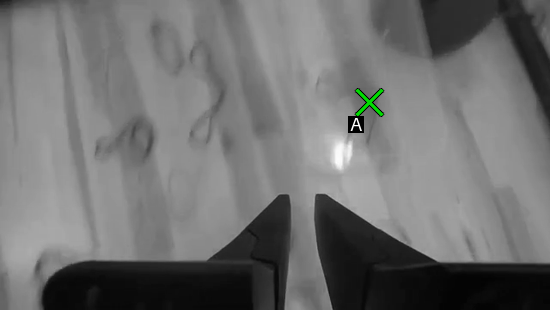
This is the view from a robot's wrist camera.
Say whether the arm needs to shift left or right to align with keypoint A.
right
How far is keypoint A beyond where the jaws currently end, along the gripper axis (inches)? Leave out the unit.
10.3
